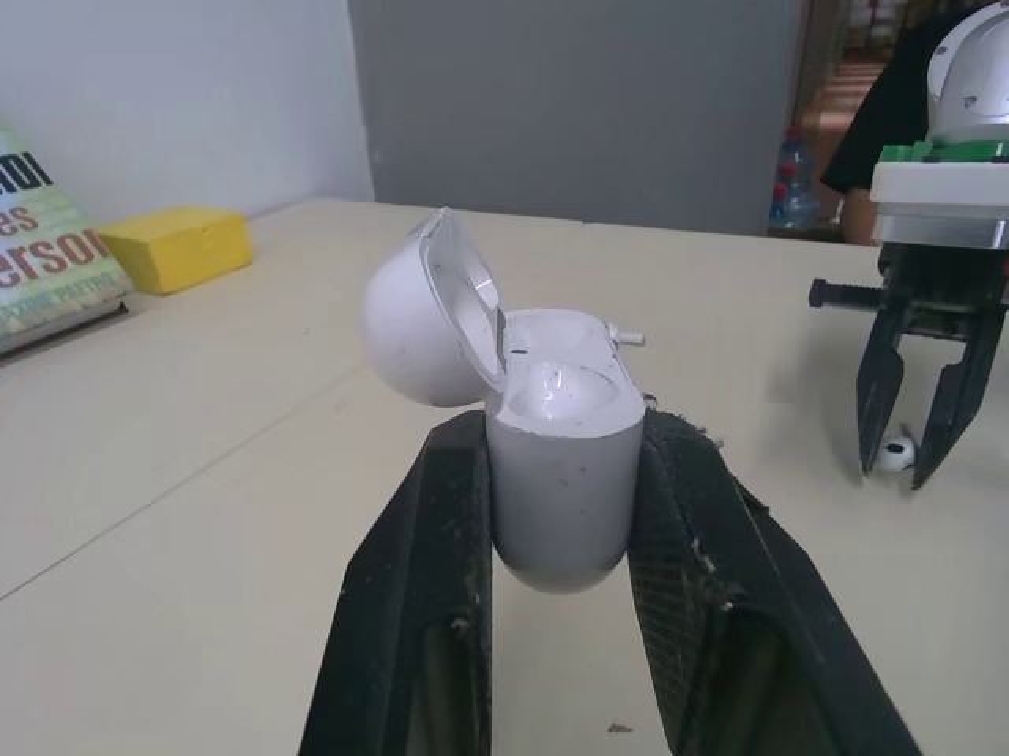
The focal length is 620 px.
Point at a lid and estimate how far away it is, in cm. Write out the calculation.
Location: (432, 314)
Edges: (400, 251), (470, 401)
Size in the image = sqrt((470 - 400)^2 + (401 - 251)^2) = 166 px
Actual size: about 2.2 cm
Distance = focal length * actual size / size in the image = 620 * 2.2 / 166 = 8.2 cm
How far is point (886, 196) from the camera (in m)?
0.221
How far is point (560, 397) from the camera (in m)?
0.079
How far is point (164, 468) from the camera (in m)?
0.307
